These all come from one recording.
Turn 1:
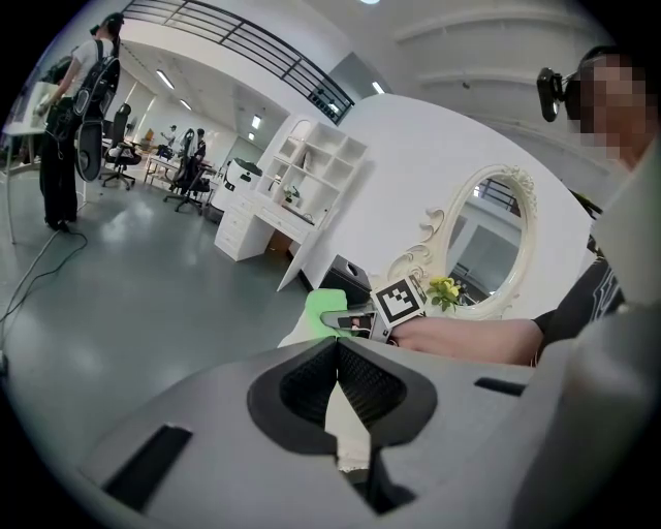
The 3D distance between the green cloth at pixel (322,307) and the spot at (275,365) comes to 0.27 metres.
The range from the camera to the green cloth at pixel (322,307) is 0.32 metres.
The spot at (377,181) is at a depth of 1.66 metres.
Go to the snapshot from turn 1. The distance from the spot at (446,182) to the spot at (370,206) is 0.82 metres.
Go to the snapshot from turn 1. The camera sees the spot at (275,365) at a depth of 0.06 metres.
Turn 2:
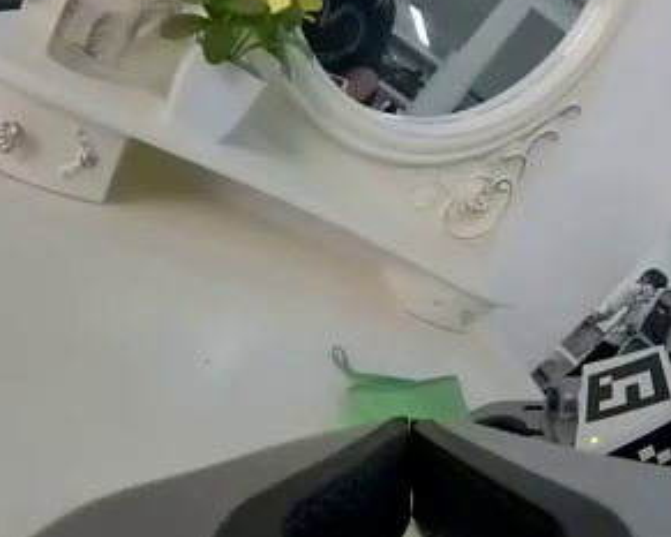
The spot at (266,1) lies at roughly 0.22 metres from the camera.
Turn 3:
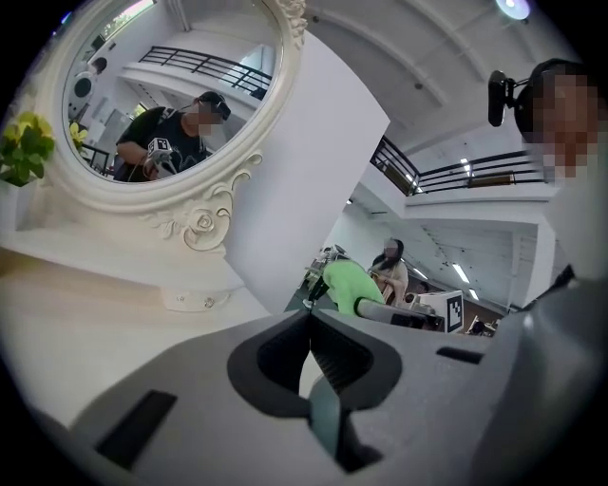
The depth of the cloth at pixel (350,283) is 0.20 metres.
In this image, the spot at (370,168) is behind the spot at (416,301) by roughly 2.17 metres.
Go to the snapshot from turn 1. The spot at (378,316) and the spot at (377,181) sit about 1.80 metres from each other.
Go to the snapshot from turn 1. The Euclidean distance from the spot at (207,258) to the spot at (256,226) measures 0.63 metres.
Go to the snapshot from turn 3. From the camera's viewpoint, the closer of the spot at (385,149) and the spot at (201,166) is the spot at (201,166).
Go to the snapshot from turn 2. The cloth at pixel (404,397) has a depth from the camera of 0.25 metres.
